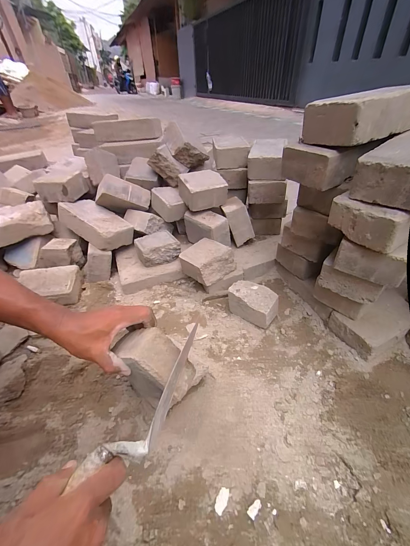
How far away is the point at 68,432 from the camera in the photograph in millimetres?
425

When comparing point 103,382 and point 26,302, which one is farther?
point 103,382

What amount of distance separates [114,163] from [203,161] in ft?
0.99

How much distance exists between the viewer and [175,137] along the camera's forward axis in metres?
0.69

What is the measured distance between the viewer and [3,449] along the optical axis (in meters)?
0.41

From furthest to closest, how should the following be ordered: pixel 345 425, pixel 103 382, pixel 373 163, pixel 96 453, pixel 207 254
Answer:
pixel 207 254 > pixel 103 382 > pixel 345 425 > pixel 373 163 > pixel 96 453

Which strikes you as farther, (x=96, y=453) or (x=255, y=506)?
(x=255, y=506)

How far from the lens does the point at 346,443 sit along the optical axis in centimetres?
38.0

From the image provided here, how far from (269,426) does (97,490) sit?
0.30 metres

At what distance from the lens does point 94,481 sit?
21.5 centimetres

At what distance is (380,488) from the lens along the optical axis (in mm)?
337

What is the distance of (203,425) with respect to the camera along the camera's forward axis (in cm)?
42.1

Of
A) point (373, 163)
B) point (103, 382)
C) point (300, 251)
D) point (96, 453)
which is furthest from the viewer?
point (300, 251)

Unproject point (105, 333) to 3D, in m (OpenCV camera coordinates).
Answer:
(-0.135, 0.081, 0.338)

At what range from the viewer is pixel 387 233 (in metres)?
0.33

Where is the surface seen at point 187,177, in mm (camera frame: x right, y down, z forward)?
(-46, -272, 674)

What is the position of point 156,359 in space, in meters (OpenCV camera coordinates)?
(-0.067, 0.120, 0.341)

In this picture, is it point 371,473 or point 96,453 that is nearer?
point 96,453

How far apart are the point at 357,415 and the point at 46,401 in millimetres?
564

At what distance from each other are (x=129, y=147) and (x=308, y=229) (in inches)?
25.47

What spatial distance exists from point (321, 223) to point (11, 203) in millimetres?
853

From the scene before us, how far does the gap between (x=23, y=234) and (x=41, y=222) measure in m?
0.06

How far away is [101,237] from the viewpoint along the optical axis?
66.0 centimetres
